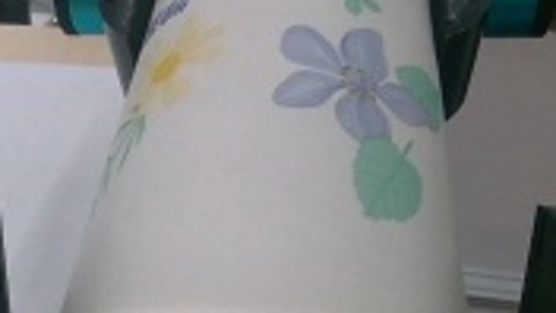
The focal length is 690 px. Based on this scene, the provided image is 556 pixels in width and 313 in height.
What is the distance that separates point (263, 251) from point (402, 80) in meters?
0.039

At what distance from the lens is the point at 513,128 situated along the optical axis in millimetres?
1798

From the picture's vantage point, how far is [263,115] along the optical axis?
9.2 cm

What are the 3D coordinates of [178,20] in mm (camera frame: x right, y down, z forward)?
(-16, -22, 113)

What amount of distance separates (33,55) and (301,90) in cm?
40.7

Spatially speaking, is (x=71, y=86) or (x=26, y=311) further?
(x=71, y=86)

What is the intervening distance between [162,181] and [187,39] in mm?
28

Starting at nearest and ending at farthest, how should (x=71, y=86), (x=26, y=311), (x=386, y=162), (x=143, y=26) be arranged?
(x=386, y=162) < (x=143, y=26) < (x=26, y=311) < (x=71, y=86)

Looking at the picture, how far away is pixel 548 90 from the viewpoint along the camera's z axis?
6.660ft

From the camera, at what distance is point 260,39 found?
0.101m

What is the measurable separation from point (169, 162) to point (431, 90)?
45mm

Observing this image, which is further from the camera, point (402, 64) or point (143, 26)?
point (143, 26)

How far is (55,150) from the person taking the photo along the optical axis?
1.146ft

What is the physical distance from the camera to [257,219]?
81mm

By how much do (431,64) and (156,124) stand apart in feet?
0.154

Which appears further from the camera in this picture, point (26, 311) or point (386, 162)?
point (26, 311)

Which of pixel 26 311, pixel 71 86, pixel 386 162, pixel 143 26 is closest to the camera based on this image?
pixel 386 162

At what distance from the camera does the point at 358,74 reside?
3.91 inches

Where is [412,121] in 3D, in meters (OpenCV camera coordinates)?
(0.018, -0.005, 0.100)

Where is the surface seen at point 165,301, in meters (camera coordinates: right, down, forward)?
(-0.013, 0.016, 0.075)

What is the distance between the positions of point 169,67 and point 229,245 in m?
0.037

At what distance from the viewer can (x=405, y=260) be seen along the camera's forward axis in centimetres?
8.4

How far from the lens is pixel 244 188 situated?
0.275 ft
